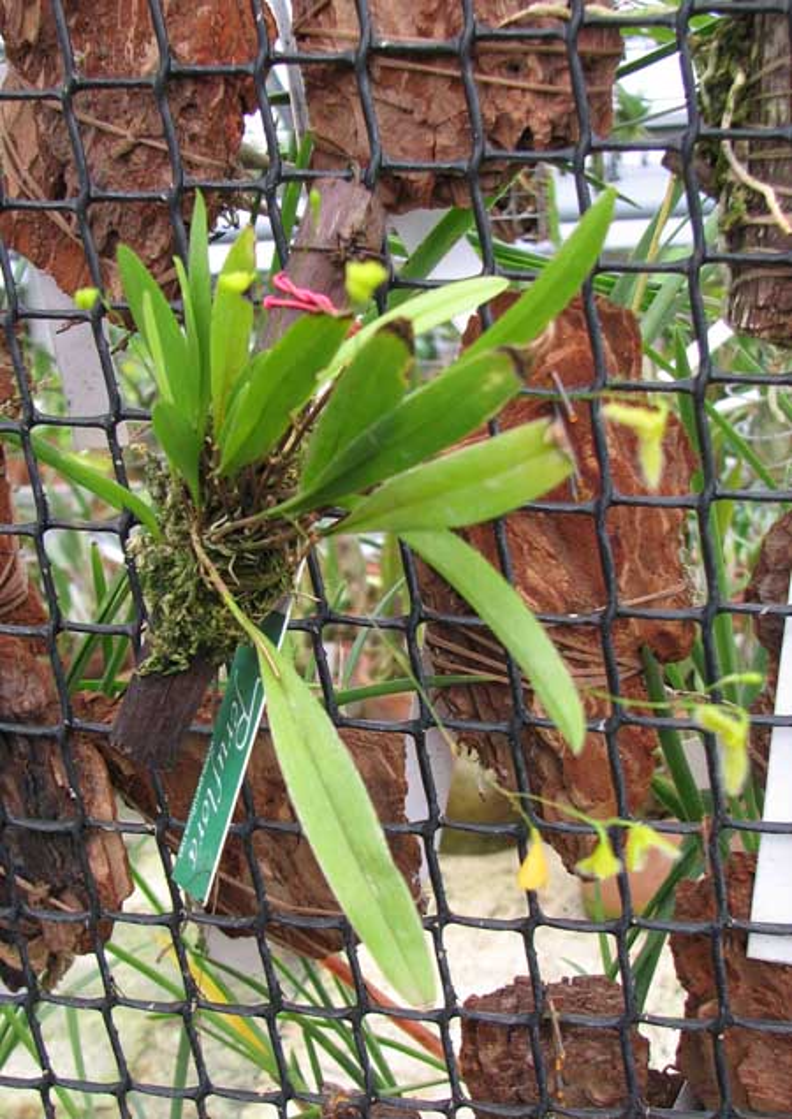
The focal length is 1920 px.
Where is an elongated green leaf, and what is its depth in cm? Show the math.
Position in the image: (344, 829)
Edge pixels: (263, 639), (421, 1001)
Size in the image = √((421 - 263)² + (1001 - 639)²) = 395 px
Real size ≈ 8.7 cm
Distance from the camera = focal length × real size / size in the image = 1920 × 8.7 / 395 = 42.3 cm
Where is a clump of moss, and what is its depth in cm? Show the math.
Position in the image: (189, 588)
Edge pixels: (166, 467), (210, 658)
Size in the image = √((210 - 166)² + (658 - 467)²) = 196 px
Real size ≈ 4.8 cm
Distance from the camera = focal length × real size / size in the image = 1920 × 4.8 / 196 = 47.0 cm
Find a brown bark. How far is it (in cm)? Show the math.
Position in the image: (578, 586)
Edge pixels: (562, 855), (604, 301)
Size in the image = √((604 - 562)² + (855 - 301)²) = 556 px
Real size ≈ 14.1 cm
Distance from the camera = focal length × real size / size in the image = 1920 × 14.1 / 556 = 48.7 cm
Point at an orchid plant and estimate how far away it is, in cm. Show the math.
Position in the image: (315, 488)
Edge pixels: (252, 234), (414, 1001)
Size in the image = √((414 - 252)² + (1001 - 234)²) = 784 px
Real size ≈ 17.2 cm
Distance from the camera = focal length × real size / size in the image = 1920 × 17.2 / 784 = 42.1 cm
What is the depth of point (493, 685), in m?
0.498
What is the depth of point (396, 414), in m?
0.396
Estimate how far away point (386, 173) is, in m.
0.457
